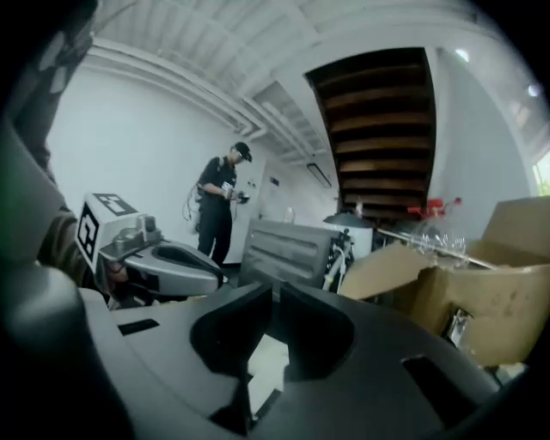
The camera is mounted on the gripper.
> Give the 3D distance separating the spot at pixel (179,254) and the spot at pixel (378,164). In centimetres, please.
197 centimetres.
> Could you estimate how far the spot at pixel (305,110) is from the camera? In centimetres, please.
133 centimetres.
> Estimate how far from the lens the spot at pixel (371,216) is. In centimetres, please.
180 centimetres.
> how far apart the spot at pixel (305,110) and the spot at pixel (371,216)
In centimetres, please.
181 centimetres.
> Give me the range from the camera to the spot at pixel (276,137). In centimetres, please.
211 centimetres.
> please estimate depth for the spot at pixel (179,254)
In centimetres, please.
14 centimetres.
